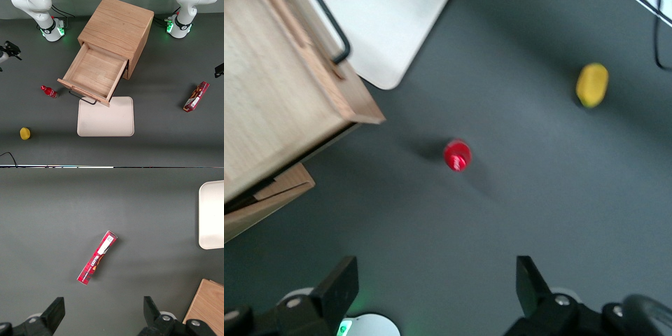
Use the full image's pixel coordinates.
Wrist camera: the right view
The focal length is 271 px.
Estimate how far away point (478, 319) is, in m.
0.708
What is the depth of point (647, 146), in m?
0.612
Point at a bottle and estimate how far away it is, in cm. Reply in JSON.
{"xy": [457, 155], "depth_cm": 45.5}
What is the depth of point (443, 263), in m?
0.679
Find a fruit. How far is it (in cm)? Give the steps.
Pixel: (593, 85)
Opposite edges: (577, 80), (606, 89)
Span in pixels = √((606 − 577)² + (89 − 80)²) = 30 px
Actual span ≈ 6.2 cm
Depth = focal length × actual span / span in pixels = 271 × 6.2 / 30 = 56.0 cm
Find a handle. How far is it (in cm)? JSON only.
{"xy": [346, 45], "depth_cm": 34.0}
